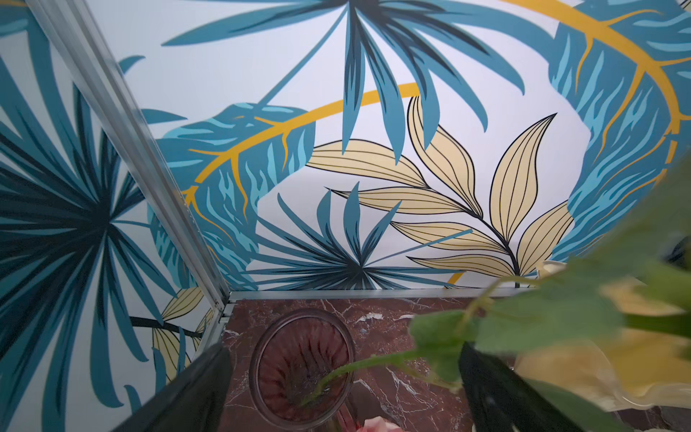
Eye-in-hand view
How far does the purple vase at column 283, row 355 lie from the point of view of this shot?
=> 24.8 centimeters
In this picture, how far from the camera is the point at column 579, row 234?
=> 46.5 centimeters
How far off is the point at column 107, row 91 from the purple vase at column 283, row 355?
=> 35.2 centimeters
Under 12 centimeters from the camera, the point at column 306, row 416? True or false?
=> False
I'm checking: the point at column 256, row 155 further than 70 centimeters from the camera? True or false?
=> False
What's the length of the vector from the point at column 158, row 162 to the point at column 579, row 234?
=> 74.1 centimeters
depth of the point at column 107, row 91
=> 28.7 centimeters
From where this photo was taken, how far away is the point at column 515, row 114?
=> 33.5 centimeters
